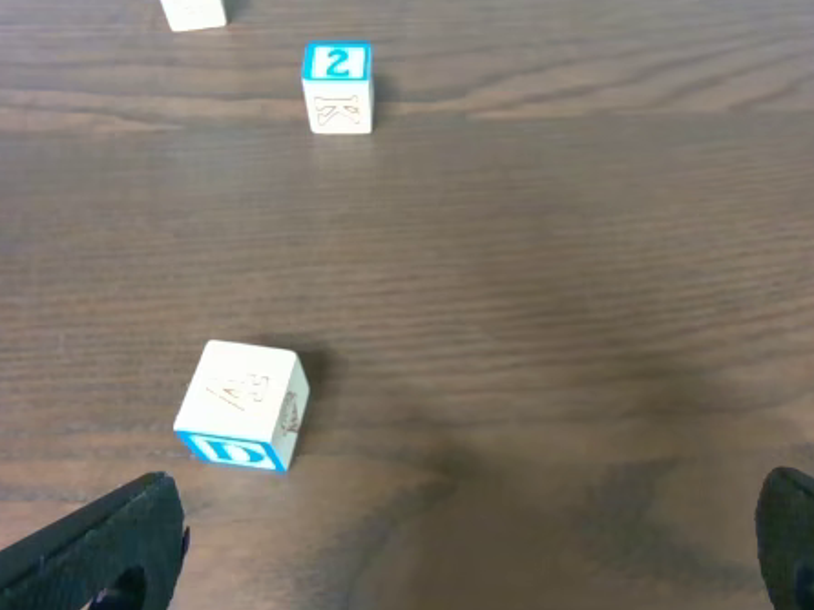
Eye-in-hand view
Question: Tell me the gap between the fingertips and the block located at x=243, y=404. Roughly is fine.
Answer: 10 centimeters

